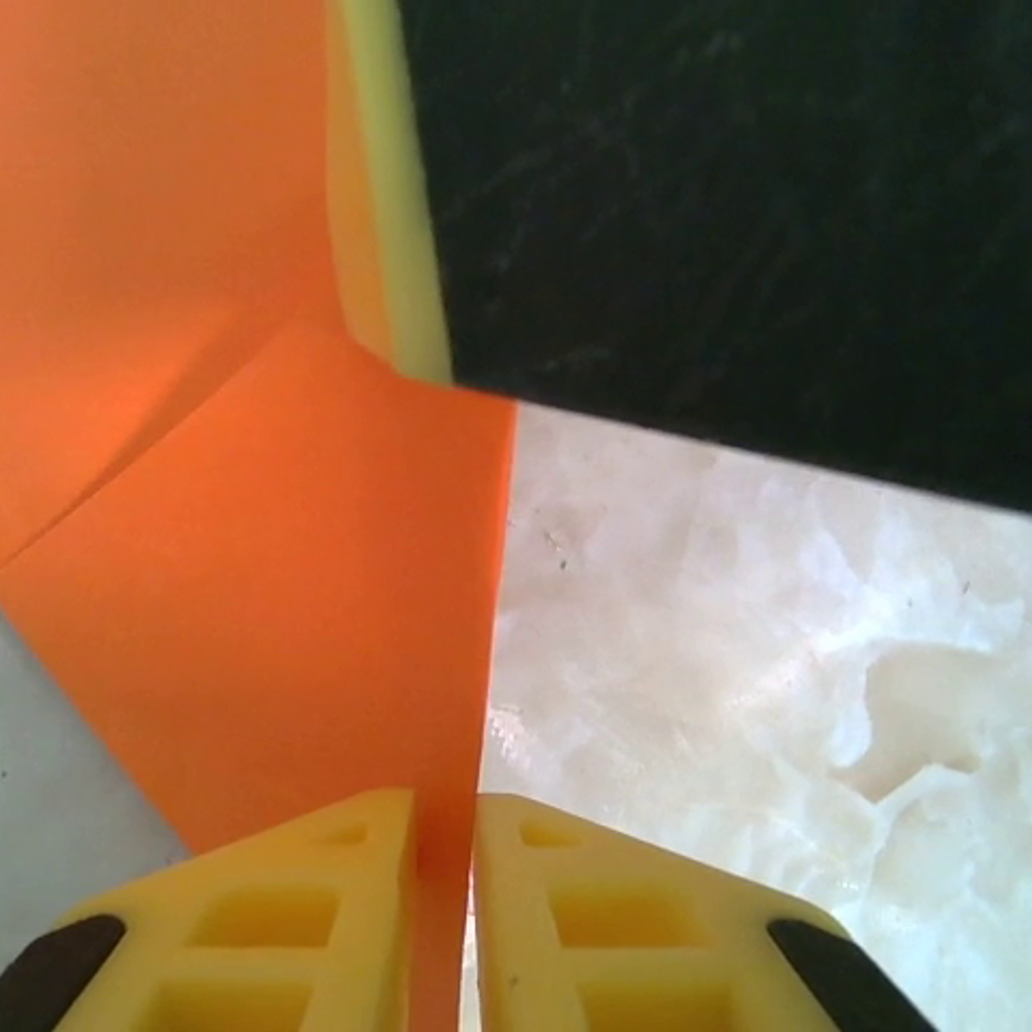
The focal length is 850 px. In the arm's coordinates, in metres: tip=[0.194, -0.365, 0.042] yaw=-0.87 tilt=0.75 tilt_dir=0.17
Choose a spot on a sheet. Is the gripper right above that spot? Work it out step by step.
Sheet: pixel (220, 495)
Spot straight below the gripper: (443, 830)
Error right in the image ≈ -0.022 m
Error up in the image ≈ 0.041 m
Image right, in the arm's axes = (cos(yaw), sin(yaw)) = (cos(-0.87), sin(-0.87)) = (0.645, -0.764)
Image up, in the arm's axes = (-sin(yaw), cos(yaw)) = (0.764, 0.645)
Move = error right × image right + error up × image up = -0.022 × (0.645, -0.764) + 0.041 × (0.764, 0.645) = (0.017, 0.043) m
Target = tip + move = (0.194, -0.365) + (0.017, 0.043) = (0.211, -0.322) m
Distance to move = √(0.017² + 0.043²) = 0.046 m
Lined up (within 0.02 m)? 0.046 ≥ 0.02, so no
